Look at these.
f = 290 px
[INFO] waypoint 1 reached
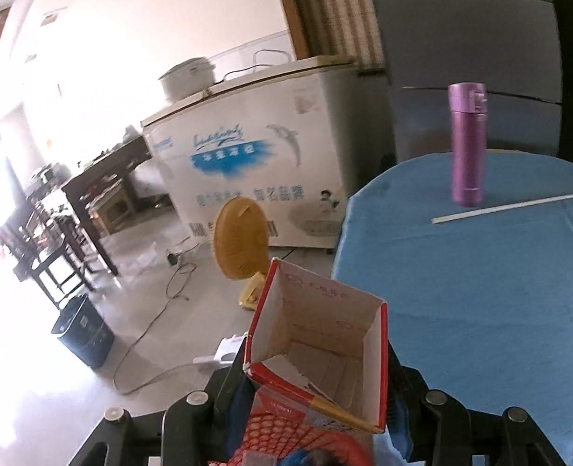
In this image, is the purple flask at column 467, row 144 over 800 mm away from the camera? No.
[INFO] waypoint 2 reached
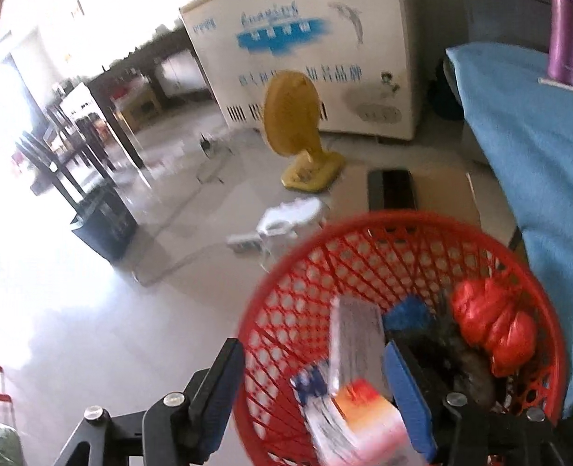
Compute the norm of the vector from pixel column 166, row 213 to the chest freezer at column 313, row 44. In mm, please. Roughly 1037 mm.
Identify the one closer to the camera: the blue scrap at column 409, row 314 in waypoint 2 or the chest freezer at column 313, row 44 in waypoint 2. The blue scrap.
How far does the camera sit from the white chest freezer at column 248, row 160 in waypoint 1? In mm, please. Roughly 1239 mm.
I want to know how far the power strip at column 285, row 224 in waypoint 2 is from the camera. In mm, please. Roughly 748 mm.
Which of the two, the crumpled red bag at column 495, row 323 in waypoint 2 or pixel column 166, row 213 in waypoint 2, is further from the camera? Pixel column 166, row 213 in waypoint 2.
